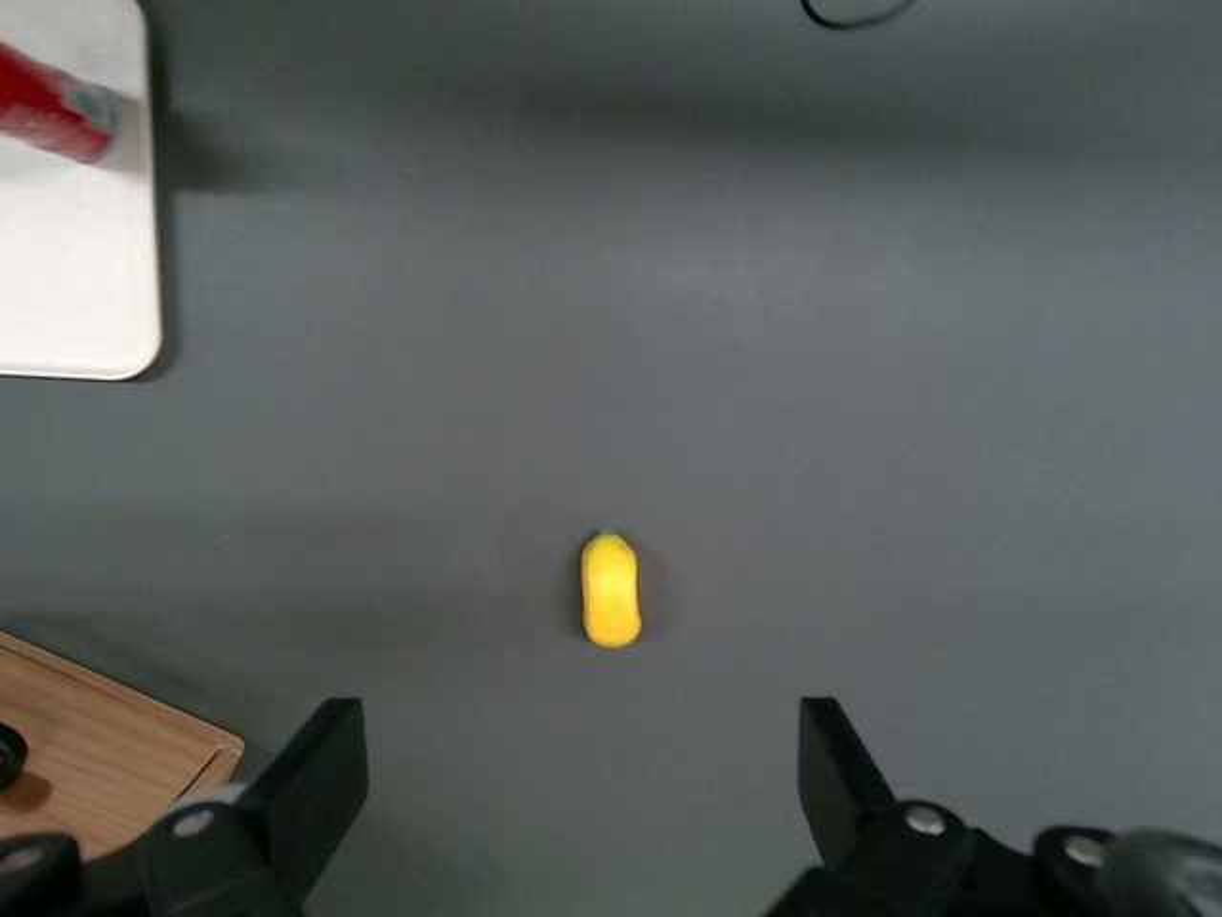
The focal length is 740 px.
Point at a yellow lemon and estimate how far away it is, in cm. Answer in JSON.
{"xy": [611, 591], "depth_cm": 53.4}
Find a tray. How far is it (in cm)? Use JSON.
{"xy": [67, 266], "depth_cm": 50.7}
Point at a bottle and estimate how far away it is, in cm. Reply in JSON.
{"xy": [52, 104], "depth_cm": 43.5}
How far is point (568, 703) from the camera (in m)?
0.601
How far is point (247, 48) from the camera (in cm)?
49.3
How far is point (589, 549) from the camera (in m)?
0.554
